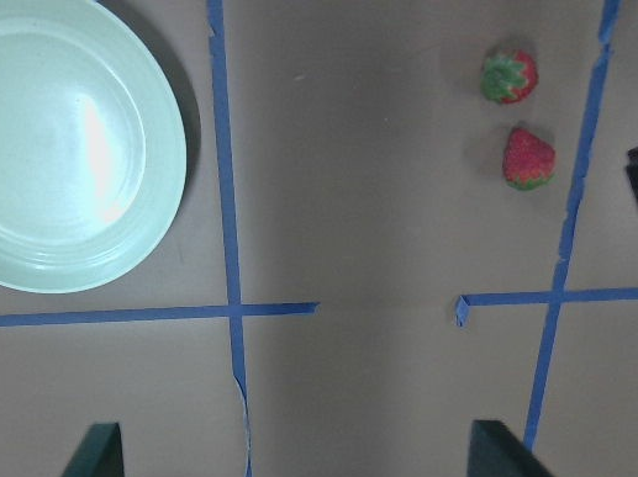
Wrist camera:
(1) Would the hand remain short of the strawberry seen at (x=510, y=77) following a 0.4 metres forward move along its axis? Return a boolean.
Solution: false
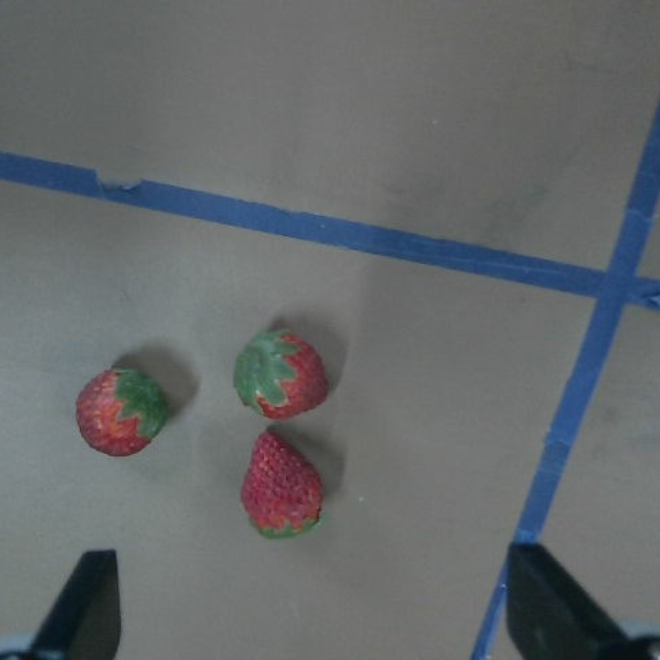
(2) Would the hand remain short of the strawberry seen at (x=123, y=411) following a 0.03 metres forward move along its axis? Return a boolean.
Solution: true
